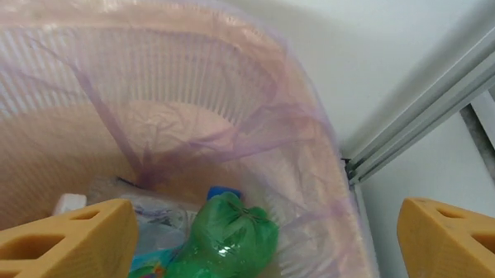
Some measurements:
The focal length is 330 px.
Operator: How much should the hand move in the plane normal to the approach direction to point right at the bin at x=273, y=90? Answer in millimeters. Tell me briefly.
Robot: Shift 5 mm right and 23 mm down.
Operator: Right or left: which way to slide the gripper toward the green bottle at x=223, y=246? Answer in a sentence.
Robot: In this image, the green bottle at x=223, y=246 sits on the gripper's left.
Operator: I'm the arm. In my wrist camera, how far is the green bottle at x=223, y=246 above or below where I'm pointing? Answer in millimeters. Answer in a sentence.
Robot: In the eye-in-hand camera, the up/down gap between the gripper's aim and the green bottle at x=223, y=246 is 114 mm down.
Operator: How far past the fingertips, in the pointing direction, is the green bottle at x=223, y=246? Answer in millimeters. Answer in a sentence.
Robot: The forward offset of the green bottle at x=223, y=246 from the gripper's fingertips along the gripper's pointing direction is 82 mm.
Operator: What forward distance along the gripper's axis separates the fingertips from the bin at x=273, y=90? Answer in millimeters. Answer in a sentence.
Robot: Depth-wise, along the approach, the bin at x=273, y=90 lies in front of the fingers by 133 mm.
